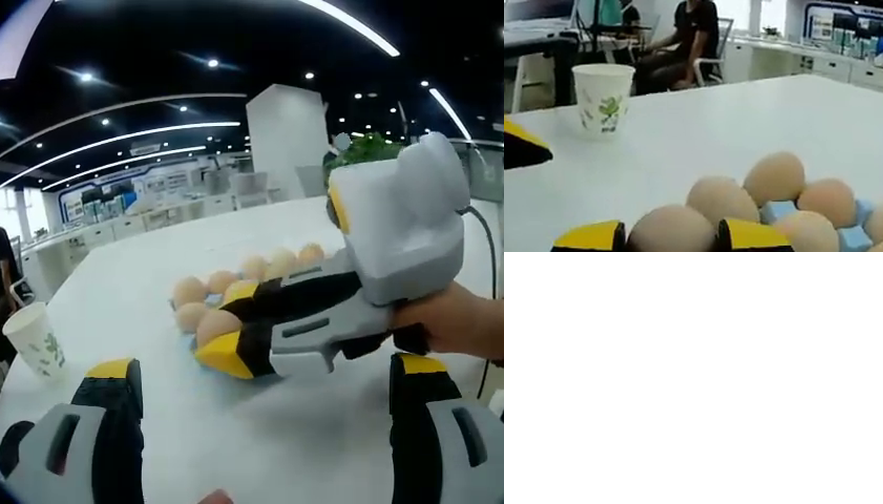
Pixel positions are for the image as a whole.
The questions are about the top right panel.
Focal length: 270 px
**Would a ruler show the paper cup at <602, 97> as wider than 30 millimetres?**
Yes

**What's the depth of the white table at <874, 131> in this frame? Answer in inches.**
15.3 inches from the camera.

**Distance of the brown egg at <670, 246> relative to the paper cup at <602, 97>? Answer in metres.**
About 0.211 metres apart.

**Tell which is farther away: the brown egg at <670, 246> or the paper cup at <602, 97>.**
The paper cup is deeper.

